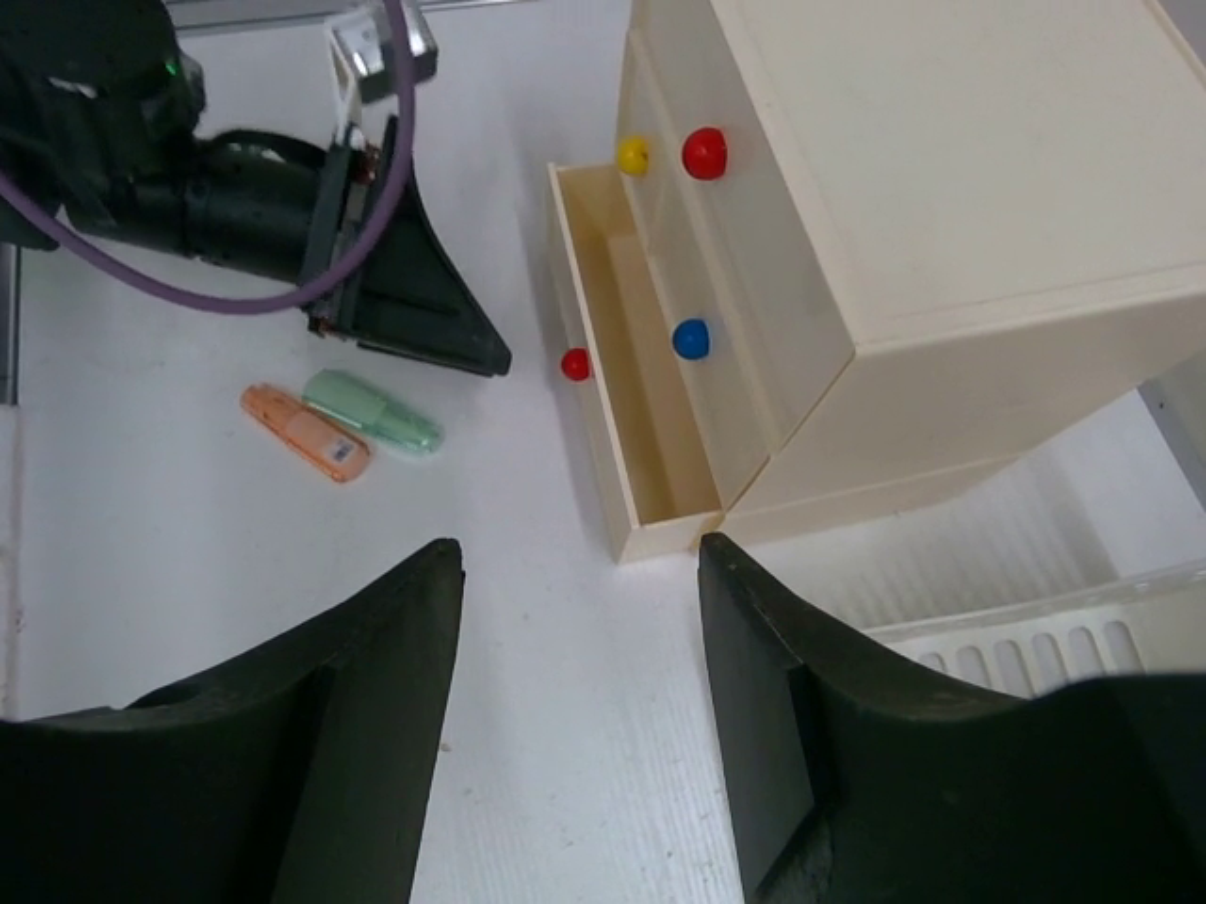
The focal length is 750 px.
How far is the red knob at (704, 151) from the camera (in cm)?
27.4
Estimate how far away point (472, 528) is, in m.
0.43
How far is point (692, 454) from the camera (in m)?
0.45
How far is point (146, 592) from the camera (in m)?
0.40
